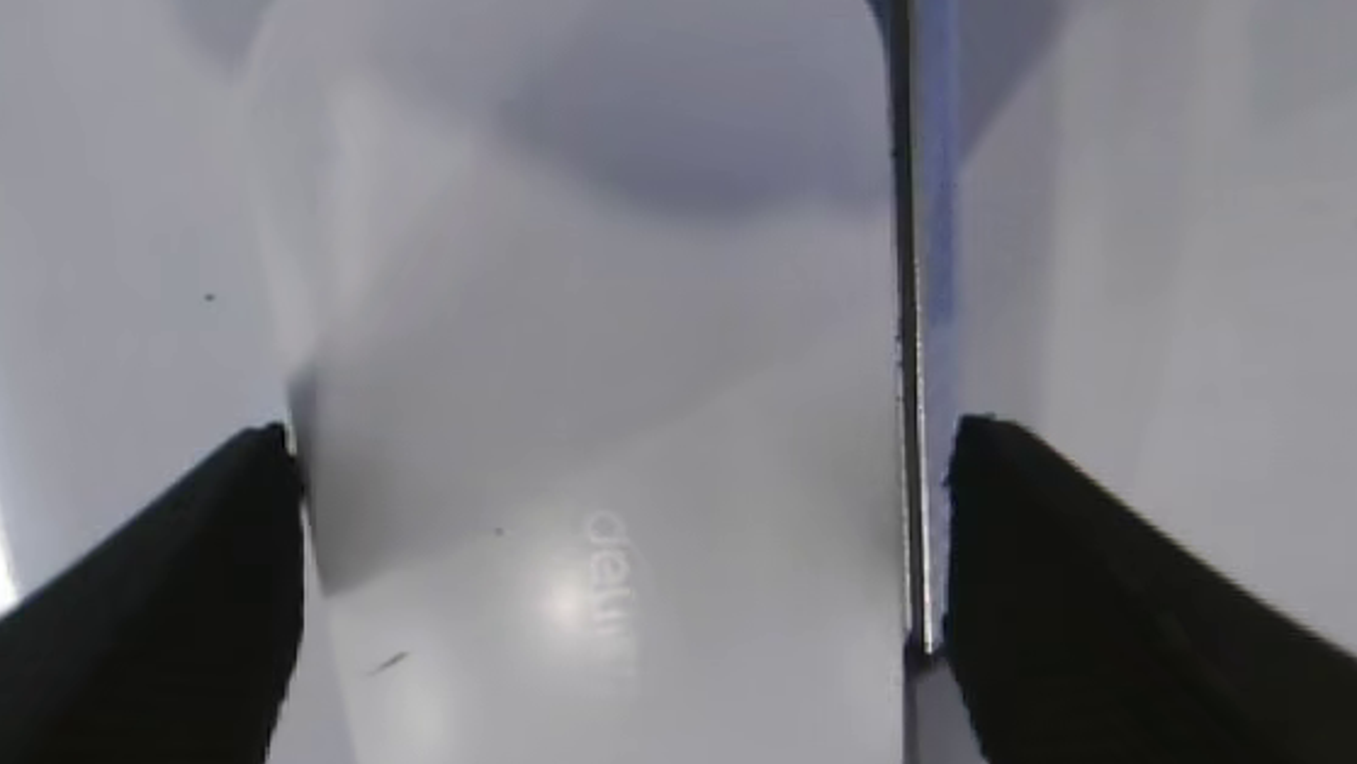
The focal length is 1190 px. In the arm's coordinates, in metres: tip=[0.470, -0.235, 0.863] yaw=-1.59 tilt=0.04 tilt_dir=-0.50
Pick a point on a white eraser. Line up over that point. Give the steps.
White eraser: pixel (592, 366)
Where the gripper would land: (620, 474)
Error right in the image ~ -0.002 m
Error up in the image ~ 0.012 m
Image right, in the arm's axes = (cos(yaw), sin(yaw)) = (cos(-1.59), sin(-1.59)) = (-0.019, -1.000)
Image up, in the arm's axes = (-sin(yaw), cos(yaw)) = (1.000, -0.019)
Move = error right * image right + error up * image up = -0.002 * (-0.019, -1.000) + 0.012 * (1.000, -0.019) = (0.012, 0.002) m
Target = tip + move = (0.470, -0.235) + (0.012, 0.002) = (0.482, -0.233) m
Distance to move = sqrt(0.012**2 + 0.002**2) = 0.012 m
Lined up before moving (within 0.02 m)? 0.012 < 0.02, so yes
